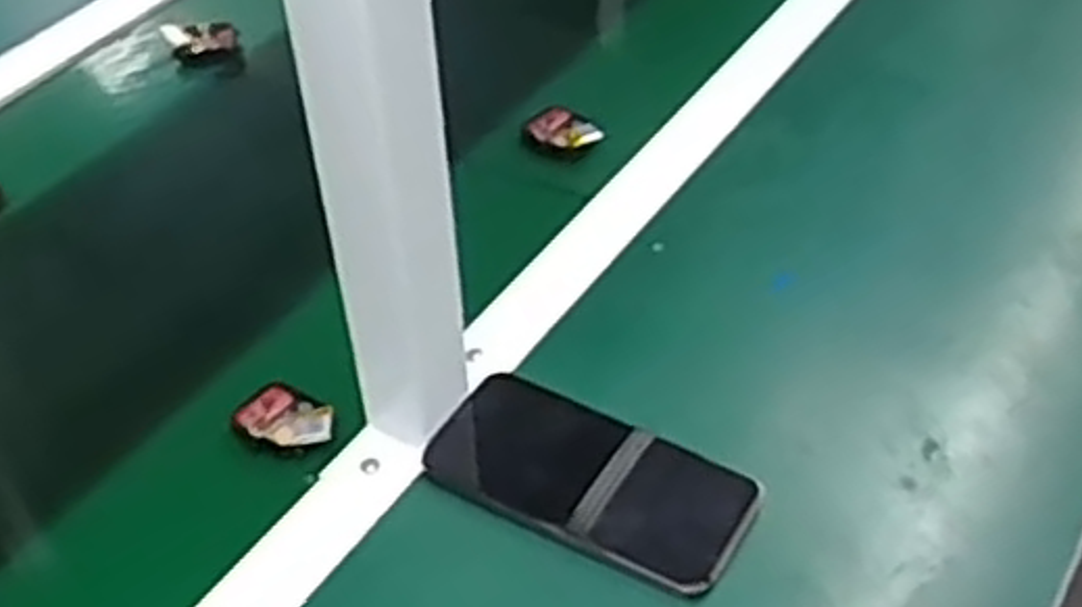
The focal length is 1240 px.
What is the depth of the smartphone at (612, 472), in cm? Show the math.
Edge pixels: (450, 418), (737, 548)
Real span parallel to the image plane ≈ 15.7 cm
Apparent span = √((737 − 450)² + (548 − 418)²) = 315 px
Distance = focal length × real span / apparent span = 1240 × 15.7 / 315 = 61.8 cm
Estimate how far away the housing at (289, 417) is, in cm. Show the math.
Edge pixels: (231, 417), (335, 417)
Real span parallel to the image plane ≈ 5.4 cm
Apparent span = 335 − 231 = 104 px
Distance = focal length × real span / apparent span = 1240 × 5.4 / 104 = 64.4 cm
